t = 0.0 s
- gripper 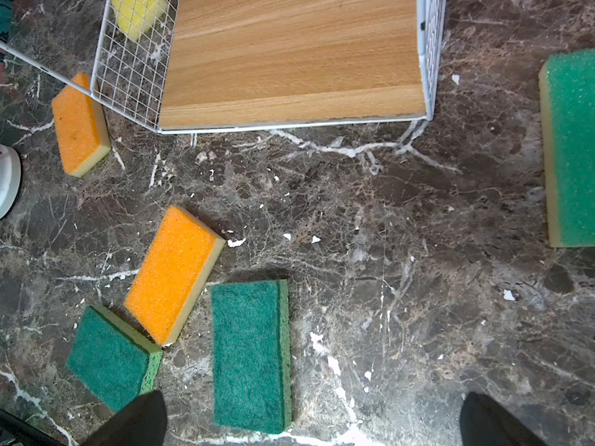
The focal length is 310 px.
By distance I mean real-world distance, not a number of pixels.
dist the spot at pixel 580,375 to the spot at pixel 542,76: 18.6cm.
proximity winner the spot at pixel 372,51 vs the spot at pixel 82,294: The spot at pixel 372,51.
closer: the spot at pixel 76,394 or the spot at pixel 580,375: The spot at pixel 580,375.
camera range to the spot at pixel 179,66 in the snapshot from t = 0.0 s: 36.4cm.
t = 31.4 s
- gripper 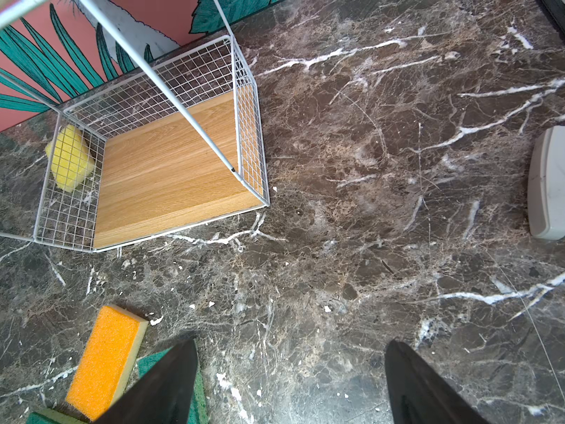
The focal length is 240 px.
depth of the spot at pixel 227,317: 29.9cm.
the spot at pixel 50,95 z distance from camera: 57.0cm.
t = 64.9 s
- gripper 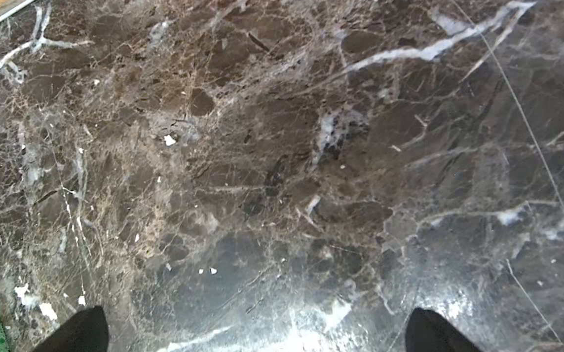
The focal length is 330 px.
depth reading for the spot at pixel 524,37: 17.2cm.
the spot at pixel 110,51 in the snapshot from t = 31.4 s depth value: 50.5cm.
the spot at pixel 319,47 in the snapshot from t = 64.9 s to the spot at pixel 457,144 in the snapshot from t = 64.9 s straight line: 8.7cm.
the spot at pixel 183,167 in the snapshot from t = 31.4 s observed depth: 37.2cm.
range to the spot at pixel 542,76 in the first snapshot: 20.9cm.
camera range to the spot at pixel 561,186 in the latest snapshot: 17.3cm.
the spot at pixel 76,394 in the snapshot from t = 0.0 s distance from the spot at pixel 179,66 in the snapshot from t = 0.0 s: 39.0cm.
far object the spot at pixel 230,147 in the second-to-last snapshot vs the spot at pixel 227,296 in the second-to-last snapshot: The spot at pixel 230,147 in the second-to-last snapshot.
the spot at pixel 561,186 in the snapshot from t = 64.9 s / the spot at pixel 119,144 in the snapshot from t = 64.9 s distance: 24.6cm.
